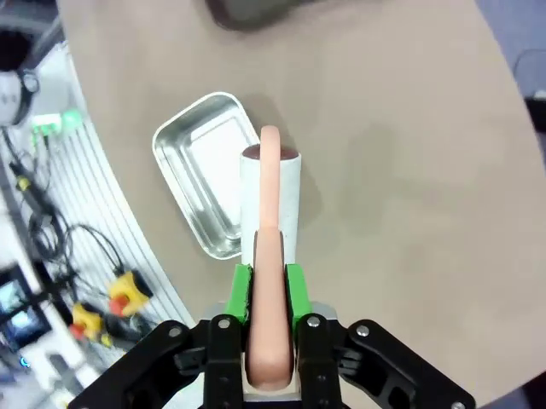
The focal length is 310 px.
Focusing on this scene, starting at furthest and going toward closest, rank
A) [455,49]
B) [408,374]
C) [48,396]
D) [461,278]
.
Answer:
[48,396] → [461,278] → [455,49] → [408,374]

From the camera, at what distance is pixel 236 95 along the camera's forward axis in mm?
383

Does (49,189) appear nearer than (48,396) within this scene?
Yes

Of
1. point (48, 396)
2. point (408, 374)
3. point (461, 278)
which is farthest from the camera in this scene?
point (48, 396)

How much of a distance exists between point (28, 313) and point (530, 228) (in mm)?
1241

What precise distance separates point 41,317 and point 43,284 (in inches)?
5.04

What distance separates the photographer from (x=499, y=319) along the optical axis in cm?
37.1

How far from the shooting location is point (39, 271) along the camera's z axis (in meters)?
0.729

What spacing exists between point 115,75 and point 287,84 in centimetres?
27.4

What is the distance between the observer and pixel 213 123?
1.293ft

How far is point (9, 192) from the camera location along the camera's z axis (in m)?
0.702

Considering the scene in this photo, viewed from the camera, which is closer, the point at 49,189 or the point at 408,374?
the point at 408,374

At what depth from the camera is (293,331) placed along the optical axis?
115mm

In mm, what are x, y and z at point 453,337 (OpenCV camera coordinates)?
(275, 197, 392)

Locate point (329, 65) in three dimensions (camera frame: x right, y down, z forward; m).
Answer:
(0.068, -0.180, 0.351)

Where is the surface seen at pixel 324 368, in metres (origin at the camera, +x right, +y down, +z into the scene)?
(0.015, 0.048, 0.085)

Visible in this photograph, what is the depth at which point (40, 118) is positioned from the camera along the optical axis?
0.533 m

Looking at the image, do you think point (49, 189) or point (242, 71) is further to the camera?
point (49, 189)

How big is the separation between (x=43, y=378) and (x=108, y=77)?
3.999 ft

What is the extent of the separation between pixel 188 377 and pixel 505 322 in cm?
49.4

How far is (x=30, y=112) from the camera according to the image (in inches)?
19.75

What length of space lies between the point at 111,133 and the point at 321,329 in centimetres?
45.9

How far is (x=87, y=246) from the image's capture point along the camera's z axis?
2.227ft
